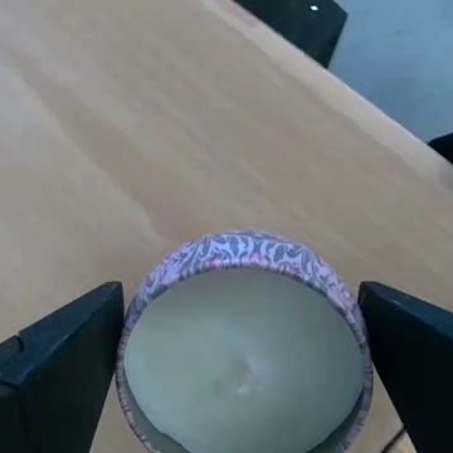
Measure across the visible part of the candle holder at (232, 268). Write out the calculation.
True size ~ 5.6 cm
Opposite edges: (120, 341), (366, 341)
Size in the image = 366 - 120 = 246 px
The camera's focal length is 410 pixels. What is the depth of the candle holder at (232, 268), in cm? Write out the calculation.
Depth = focal length * true size / size in the image = 410 * 5.6 / 246 = 9.3 cm
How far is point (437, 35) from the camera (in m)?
1.07
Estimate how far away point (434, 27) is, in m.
1.07
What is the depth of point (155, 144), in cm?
12.9
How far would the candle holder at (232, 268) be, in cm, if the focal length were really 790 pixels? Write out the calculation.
Depth = focal length * true size / size in the image = 790 * 5.6 / 246 = 18.0 cm
